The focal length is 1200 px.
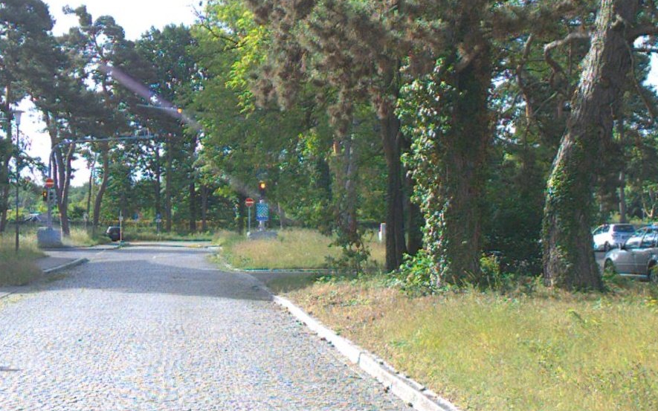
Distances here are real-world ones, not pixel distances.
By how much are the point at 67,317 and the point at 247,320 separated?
297 centimetres

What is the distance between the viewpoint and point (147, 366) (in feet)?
41.6

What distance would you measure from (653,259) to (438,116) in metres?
10.3

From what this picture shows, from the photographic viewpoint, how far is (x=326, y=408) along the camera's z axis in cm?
1027

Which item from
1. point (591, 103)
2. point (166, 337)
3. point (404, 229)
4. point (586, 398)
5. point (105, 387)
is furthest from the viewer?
point (404, 229)

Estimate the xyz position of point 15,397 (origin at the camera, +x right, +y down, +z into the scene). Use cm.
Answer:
(-274, 161, 1030)

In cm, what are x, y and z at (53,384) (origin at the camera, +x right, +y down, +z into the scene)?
(-263, 164, 1127)

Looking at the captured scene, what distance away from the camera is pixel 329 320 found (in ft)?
59.6

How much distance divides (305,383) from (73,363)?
2.73 metres

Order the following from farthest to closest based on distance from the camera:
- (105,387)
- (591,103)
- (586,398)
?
(591,103)
(105,387)
(586,398)

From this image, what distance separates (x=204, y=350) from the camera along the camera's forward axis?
48.0ft

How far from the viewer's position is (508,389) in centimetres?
978

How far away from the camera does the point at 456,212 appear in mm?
19586

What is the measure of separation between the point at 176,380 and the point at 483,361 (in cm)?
290

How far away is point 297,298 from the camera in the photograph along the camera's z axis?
22.7m

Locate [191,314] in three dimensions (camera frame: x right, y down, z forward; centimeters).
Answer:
(-236, 178, 2050)

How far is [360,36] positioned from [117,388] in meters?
5.24

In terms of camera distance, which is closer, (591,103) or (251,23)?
(591,103)

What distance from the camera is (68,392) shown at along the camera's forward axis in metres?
10.8

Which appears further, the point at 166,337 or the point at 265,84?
the point at 265,84

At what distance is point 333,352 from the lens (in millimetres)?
15346

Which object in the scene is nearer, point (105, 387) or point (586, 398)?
point (586, 398)

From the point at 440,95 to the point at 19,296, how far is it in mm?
11640
